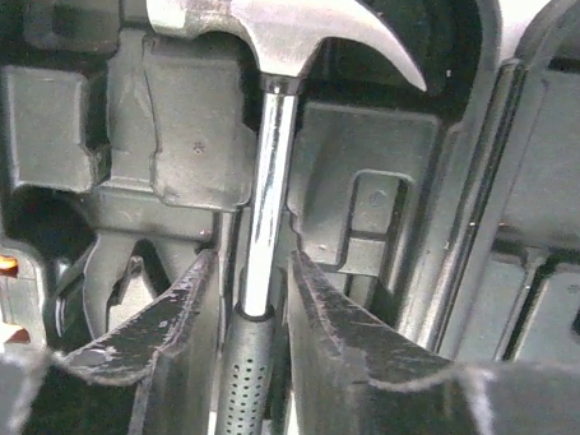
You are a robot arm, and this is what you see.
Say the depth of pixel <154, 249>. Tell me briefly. The camera is separated from pixel <154, 249> by 18.9cm.
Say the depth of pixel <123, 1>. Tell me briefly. The distance between the lens and pixel <123, 1> is 15.0cm.
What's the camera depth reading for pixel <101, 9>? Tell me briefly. The scene depth at pixel <101, 9> is 15.2cm.
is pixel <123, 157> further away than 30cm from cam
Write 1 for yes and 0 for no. 0
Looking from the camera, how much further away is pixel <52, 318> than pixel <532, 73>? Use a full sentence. The distance from the camera to pixel <52, 318> exceeds that to pixel <532, 73> by 5.1cm.
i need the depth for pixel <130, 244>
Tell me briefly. Measured from the camera, pixel <130, 244> is 18.8cm away.
